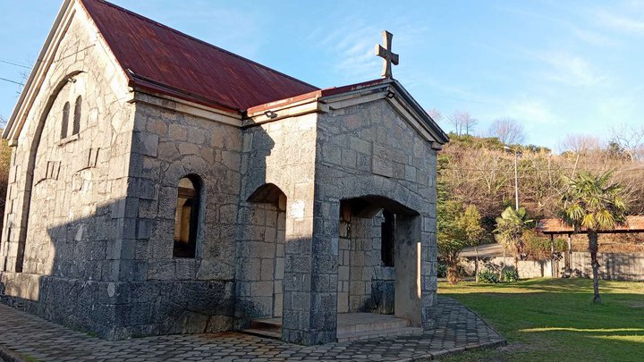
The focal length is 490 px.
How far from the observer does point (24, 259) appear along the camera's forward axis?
1034cm

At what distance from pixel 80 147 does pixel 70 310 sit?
287 cm

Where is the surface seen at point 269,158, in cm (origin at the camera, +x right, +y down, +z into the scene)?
(-86, -37, 811)

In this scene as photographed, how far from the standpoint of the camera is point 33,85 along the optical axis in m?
10.8

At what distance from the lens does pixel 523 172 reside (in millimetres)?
40406

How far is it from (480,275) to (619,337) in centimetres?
1644

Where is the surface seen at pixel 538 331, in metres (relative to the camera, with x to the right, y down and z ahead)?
(4.21, 2.92, 9.52)

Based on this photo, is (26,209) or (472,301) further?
(472,301)

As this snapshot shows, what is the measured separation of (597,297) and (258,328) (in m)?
13.1

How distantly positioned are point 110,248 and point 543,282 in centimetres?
2244

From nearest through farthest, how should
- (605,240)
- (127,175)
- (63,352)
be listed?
(63,352) → (127,175) → (605,240)

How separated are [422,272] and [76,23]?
816 cm

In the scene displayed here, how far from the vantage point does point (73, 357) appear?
18.8 feet

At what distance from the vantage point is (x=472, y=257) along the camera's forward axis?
28.7 m

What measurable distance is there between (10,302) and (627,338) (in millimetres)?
12117

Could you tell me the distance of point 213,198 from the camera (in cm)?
815

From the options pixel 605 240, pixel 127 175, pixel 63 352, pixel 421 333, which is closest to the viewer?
pixel 63 352

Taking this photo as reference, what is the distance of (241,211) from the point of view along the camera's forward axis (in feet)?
27.7

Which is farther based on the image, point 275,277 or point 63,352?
point 275,277

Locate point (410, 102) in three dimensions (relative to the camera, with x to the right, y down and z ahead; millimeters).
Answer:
(1633, -1445, 9008)

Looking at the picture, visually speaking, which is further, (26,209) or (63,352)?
(26,209)

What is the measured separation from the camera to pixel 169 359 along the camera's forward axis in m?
5.72

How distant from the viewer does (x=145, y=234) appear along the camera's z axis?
7.25 m
